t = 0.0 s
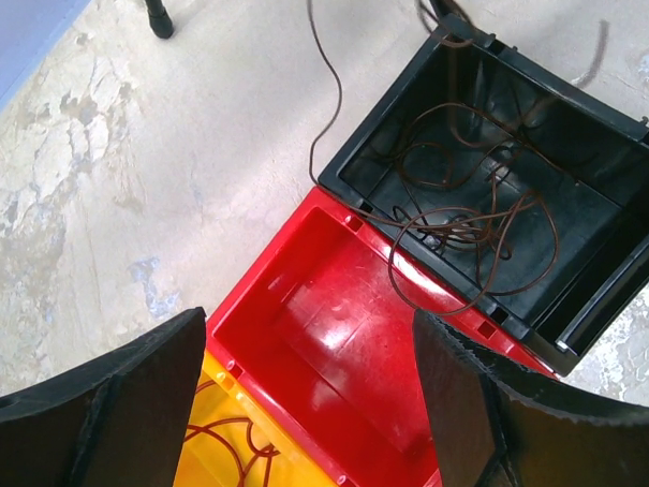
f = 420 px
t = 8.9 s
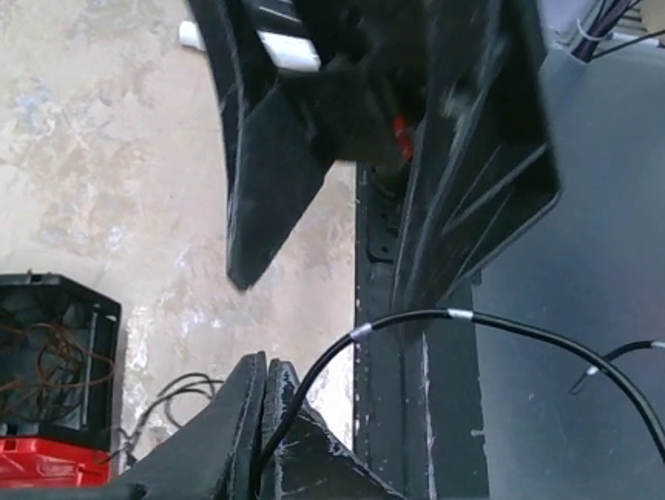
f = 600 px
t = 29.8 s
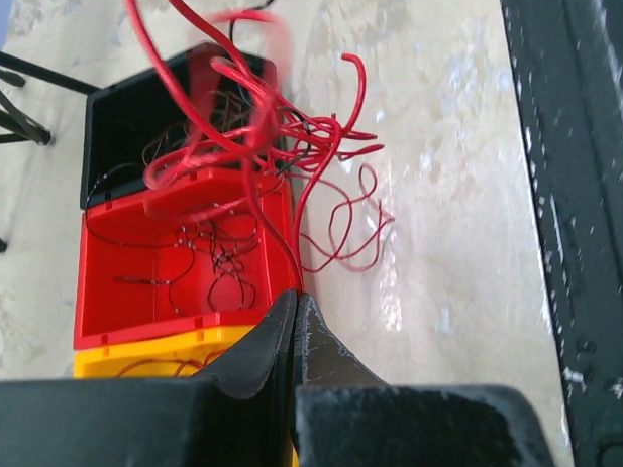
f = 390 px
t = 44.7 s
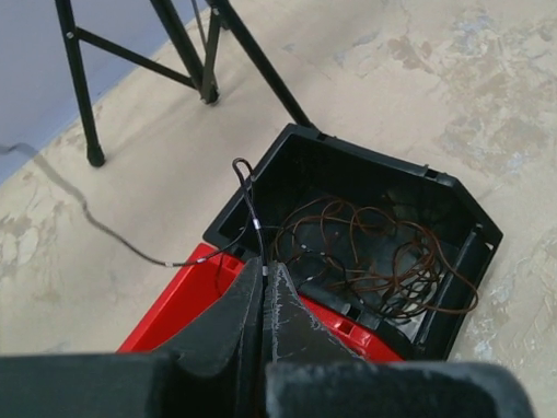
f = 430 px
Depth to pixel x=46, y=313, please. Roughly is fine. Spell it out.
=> forty-one centimetres
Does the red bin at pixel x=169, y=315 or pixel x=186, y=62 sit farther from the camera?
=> pixel x=186, y=62
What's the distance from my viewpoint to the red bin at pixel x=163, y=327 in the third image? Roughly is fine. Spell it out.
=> twenty-eight centimetres
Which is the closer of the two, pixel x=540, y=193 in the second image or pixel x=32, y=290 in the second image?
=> pixel x=540, y=193 in the second image
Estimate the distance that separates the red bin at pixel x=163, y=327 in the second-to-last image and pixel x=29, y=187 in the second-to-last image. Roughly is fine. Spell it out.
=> thirty-seven centimetres
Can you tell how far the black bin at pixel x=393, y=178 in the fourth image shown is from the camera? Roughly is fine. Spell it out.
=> thirty-one centimetres
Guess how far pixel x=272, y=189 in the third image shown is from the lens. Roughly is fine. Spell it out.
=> thirty-two centimetres
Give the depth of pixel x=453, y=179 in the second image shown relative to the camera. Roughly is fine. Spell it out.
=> nineteen centimetres
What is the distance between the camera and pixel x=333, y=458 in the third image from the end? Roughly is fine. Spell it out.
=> eight centimetres
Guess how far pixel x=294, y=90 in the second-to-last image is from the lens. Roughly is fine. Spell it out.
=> thirty-nine centimetres
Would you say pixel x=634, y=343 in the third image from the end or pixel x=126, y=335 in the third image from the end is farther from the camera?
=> pixel x=634, y=343 in the third image from the end
